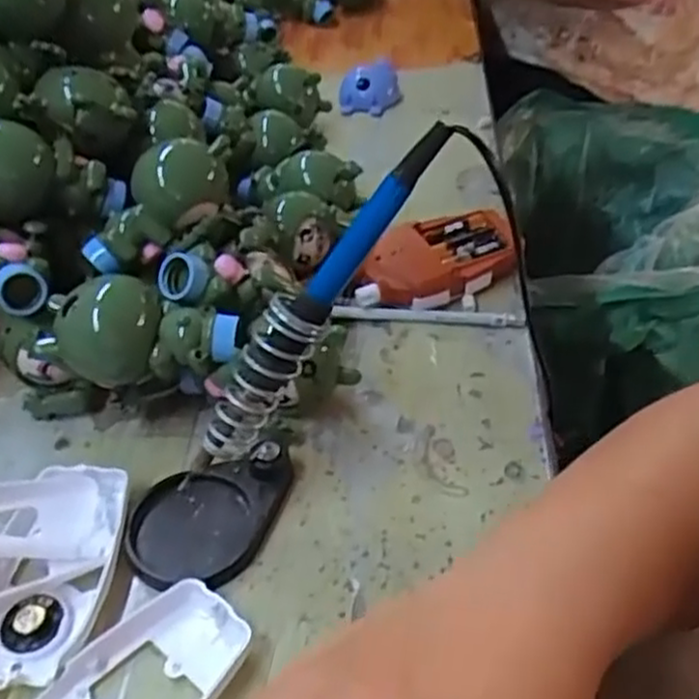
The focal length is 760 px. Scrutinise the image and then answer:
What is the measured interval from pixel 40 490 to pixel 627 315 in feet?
2.02

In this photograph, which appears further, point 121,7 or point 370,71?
point 370,71

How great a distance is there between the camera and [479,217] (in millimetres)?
541

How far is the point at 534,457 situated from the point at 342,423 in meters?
0.11

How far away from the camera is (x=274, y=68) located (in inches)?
27.28

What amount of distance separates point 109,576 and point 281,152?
1.235ft

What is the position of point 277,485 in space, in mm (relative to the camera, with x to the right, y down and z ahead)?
(-38, 72, 406)

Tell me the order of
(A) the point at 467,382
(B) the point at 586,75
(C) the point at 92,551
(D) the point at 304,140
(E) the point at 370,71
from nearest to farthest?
1. (C) the point at 92,551
2. (A) the point at 467,382
3. (D) the point at 304,140
4. (E) the point at 370,71
5. (B) the point at 586,75

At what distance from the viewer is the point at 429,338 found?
19.52 inches

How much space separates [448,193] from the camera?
0.64 m

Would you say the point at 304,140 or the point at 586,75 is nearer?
the point at 304,140

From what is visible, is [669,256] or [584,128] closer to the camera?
[669,256]

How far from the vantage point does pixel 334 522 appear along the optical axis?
1.293 ft

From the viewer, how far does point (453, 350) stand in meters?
0.49

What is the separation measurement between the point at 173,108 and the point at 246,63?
260 millimetres

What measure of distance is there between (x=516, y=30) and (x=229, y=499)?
84.7 centimetres

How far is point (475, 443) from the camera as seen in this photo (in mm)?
429

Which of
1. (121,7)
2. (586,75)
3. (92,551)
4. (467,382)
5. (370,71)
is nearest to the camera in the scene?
(92,551)

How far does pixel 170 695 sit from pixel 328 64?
2.638 ft

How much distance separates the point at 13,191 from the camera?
43.9cm

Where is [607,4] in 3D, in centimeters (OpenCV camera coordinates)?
(30.4, -40.6, 89.7)

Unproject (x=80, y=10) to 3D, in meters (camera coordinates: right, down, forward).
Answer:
(-0.174, -0.220, 0.497)

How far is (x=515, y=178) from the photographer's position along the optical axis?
0.96 meters
